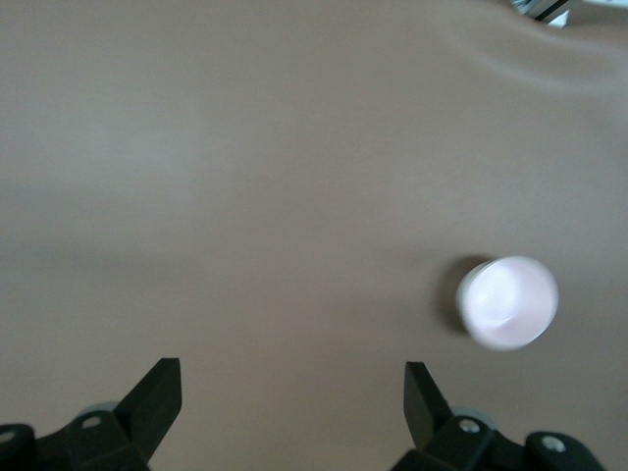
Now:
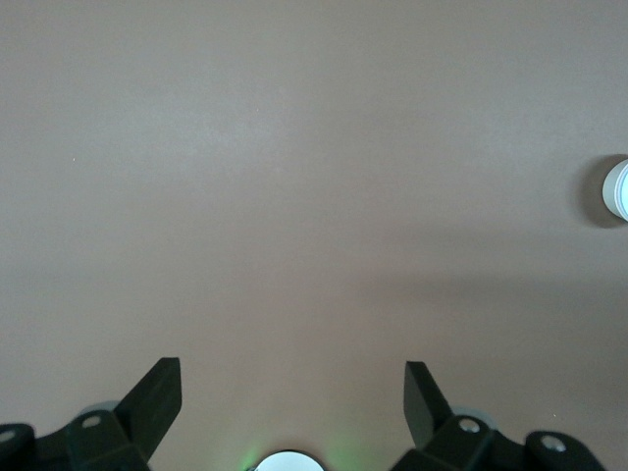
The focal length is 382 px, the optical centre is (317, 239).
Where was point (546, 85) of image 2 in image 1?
[407, 166]
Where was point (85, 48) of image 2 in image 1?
out of view
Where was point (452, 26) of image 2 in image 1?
[306, 81]
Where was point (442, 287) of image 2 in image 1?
[268, 385]
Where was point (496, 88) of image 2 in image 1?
[350, 160]
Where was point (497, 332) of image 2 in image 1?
[330, 446]
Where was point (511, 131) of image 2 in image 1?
[364, 212]
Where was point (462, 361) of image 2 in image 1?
out of view
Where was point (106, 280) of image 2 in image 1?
out of view
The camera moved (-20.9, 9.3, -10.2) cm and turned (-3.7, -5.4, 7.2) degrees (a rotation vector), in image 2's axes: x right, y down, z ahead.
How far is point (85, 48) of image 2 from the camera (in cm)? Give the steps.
Same point in image 1: out of view, so can't triangulate
Estimated depth ≈ 61.3 cm
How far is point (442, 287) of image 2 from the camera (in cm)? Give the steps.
Same point in image 1: (268, 385)
Lens distortion: small
Corrected for the turn = (268, 385) rotated by (3.7, 5.4, -7.2) degrees = (321, 359)
Shift in x = 321 − 442 = -121 px
Pixels from centre = 321 − 317 = 4 px
Depth = (focal length × move right − pixels from centre × move ahead) / shift = (382 × (-20.9) − 4 × (-10.2)) / (-121) = (-7983.8 − (-40.8)) / (-121) = -7943 / (-121) = 65.6 cm
